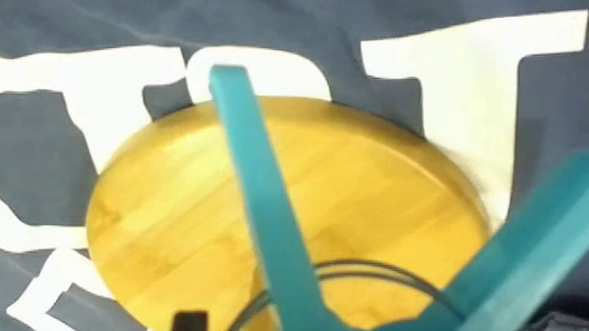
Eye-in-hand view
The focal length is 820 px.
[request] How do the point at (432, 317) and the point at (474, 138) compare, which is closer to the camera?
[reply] The point at (432, 317).
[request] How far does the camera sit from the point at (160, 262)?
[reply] 340 mm.
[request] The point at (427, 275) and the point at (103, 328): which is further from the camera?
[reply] The point at (103, 328).
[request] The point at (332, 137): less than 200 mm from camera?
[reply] No.
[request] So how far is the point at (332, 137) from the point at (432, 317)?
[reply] 136 mm.
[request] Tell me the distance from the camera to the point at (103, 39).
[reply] 278 mm.
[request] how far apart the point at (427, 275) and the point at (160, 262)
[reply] 109 mm.
